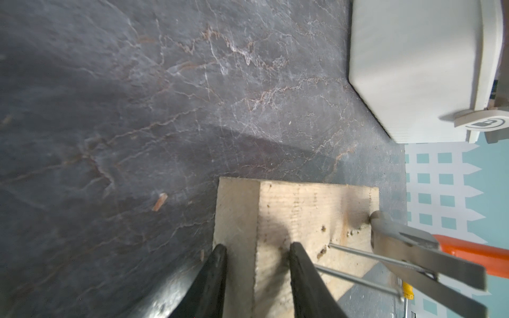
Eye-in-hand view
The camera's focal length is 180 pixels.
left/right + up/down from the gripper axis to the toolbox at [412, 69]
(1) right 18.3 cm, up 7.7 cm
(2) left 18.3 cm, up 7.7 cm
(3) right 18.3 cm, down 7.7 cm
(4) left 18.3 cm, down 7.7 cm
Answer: 1
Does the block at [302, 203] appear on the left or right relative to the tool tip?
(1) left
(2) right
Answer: 2
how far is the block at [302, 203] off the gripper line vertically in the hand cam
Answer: up 1.6 cm
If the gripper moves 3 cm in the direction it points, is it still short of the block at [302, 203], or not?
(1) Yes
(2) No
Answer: 2
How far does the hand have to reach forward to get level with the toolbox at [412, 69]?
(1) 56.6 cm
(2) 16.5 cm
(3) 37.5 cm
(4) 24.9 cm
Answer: 2
